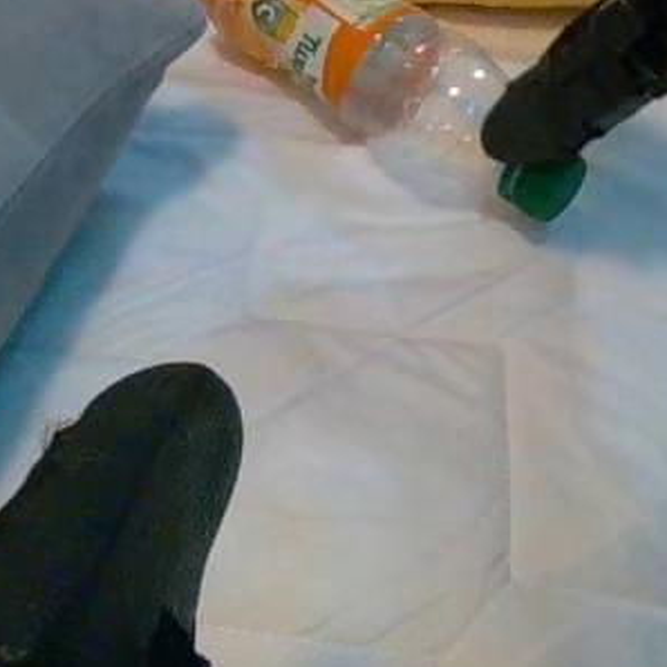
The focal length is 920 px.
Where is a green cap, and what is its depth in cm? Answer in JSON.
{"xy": [545, 189], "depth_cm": 32.0}
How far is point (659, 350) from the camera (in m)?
0.318
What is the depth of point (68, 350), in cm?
29.6
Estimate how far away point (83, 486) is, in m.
0.073
